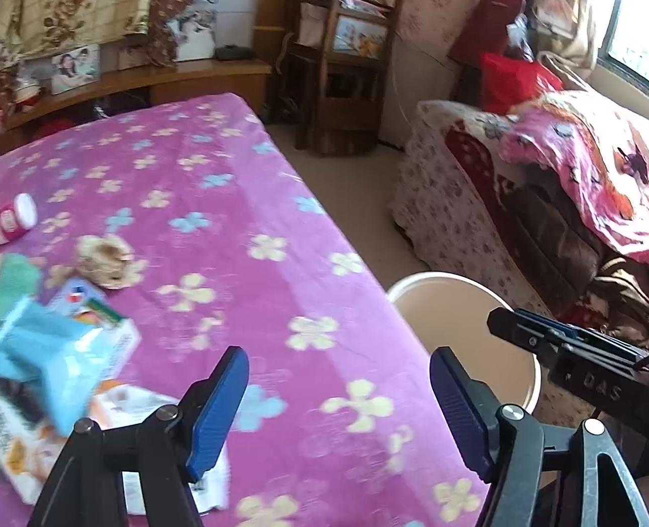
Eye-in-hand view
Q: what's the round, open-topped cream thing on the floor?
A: a bucket or waste bin
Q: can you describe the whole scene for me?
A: a purple cloth with white, yellow and blue flowers fills much of the view, with packets and a crumpled item on its left side. black gripper arms reach in from the bottom and right, near a cream bin. behind them are wooden furniture, some photos and a pile of patterned blankets by a window.
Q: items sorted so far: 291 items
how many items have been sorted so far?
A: 291 items
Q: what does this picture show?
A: black robot grippers over a purple flowered surface with some packets and small items on it, in a cluttered room with a bed or couch covered in blankets.
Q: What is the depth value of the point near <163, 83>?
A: 1.033 m
